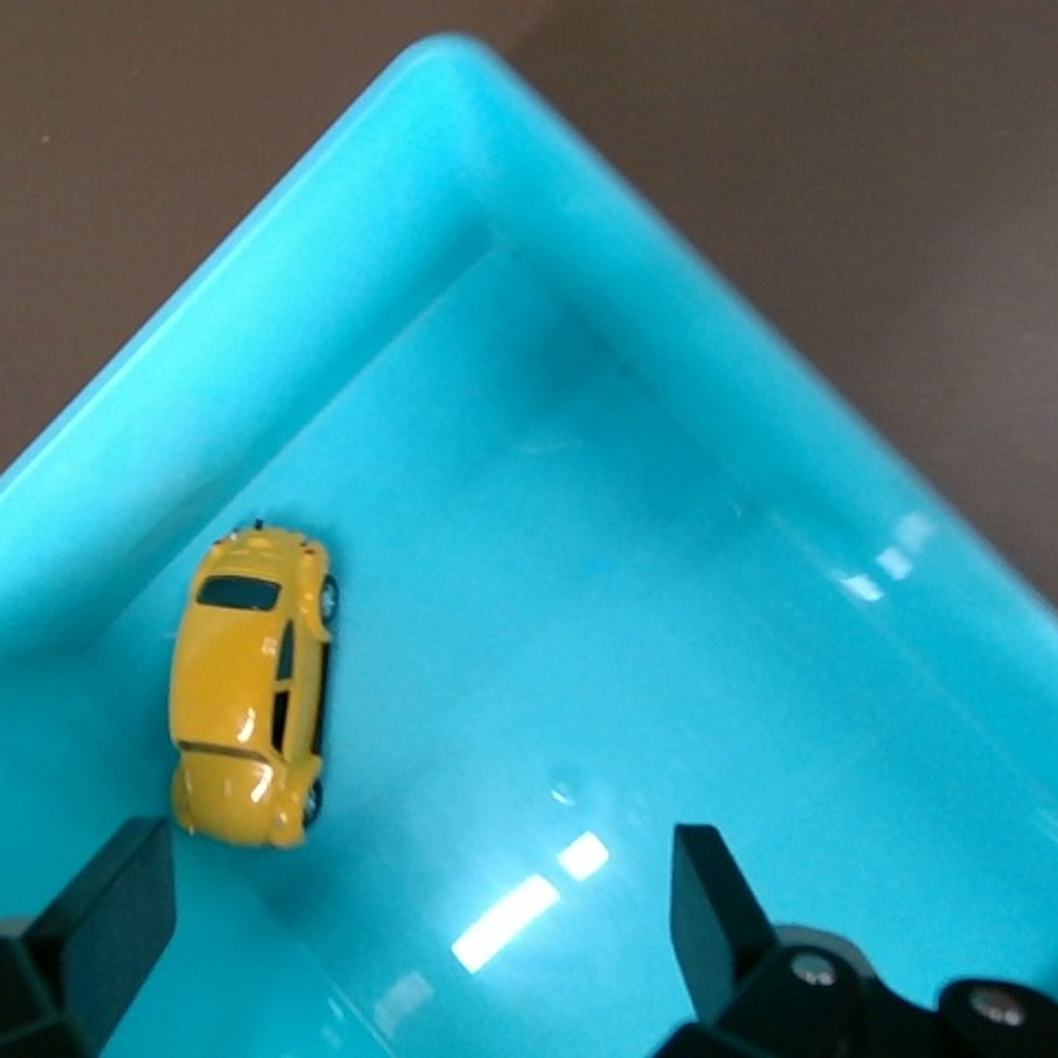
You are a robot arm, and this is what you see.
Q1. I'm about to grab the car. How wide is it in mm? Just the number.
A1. 50

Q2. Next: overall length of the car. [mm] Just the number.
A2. 106

